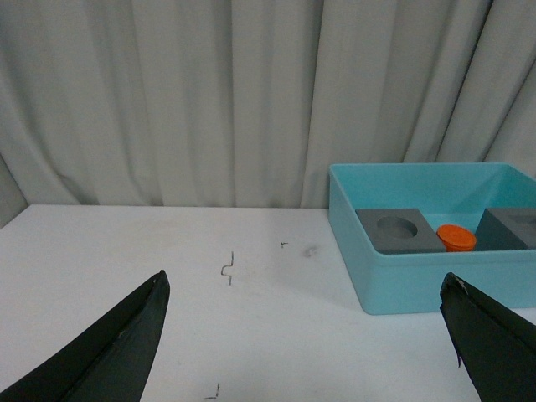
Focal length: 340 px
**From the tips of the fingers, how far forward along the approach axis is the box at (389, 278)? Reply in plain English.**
Something like 204 mm.

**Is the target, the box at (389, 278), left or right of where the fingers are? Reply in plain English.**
That's right.

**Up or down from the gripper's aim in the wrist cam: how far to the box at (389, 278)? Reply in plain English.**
Estimate: 187 mm down.

